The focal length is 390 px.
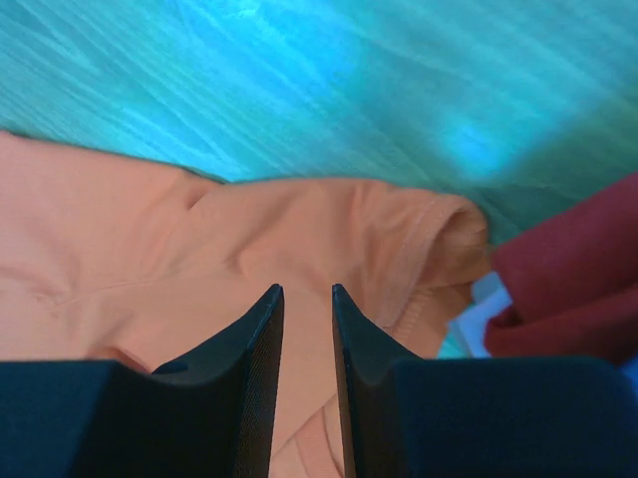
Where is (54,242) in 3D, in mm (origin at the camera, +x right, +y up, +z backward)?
(-165, -1, -238)

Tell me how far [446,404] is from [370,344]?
5.8 cm

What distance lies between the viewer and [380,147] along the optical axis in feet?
0.609

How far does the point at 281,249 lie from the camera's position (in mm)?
200

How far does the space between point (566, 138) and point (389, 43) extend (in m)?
0.088

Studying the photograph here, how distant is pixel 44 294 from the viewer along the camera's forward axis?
25.4 centimetres

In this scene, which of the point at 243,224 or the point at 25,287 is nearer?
the point at 243,224

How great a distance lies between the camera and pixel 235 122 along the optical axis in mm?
197

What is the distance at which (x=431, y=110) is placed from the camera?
6.94 inches

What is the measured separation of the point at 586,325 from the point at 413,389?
0.099 m

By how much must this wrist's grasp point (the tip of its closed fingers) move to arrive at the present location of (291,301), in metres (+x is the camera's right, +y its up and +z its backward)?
(-0.010, -0.013, -0.062)

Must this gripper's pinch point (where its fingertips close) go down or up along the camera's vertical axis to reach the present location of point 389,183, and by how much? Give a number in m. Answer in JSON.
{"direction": "up", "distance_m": 0.047}

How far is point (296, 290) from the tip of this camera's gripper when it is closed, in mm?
59

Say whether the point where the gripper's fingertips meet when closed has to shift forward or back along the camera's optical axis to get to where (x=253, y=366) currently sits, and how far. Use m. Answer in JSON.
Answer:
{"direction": "back", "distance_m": 0.063}

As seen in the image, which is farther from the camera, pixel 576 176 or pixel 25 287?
pixel 25 287

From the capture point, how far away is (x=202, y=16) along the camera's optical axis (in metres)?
0.186

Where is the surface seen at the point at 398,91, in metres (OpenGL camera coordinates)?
(0.035, 0.068, -0.177)

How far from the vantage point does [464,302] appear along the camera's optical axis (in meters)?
0.195

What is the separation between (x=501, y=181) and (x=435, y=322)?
77 millimetres

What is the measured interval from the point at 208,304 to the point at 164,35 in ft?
0.472

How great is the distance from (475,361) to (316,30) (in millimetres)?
179

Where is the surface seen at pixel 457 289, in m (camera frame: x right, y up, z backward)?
(0.067, -0.024, -0.193)

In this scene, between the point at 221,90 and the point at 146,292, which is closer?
the point at 221,90

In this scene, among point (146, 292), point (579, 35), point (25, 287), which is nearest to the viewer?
point (579, 35)

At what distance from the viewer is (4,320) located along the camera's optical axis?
0.880ft

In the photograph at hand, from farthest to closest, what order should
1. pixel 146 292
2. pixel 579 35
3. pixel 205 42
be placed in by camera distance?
pixel 146 292, pixel 205 42, pixel 579 35

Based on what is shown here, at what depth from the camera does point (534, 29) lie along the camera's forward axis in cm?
15.9
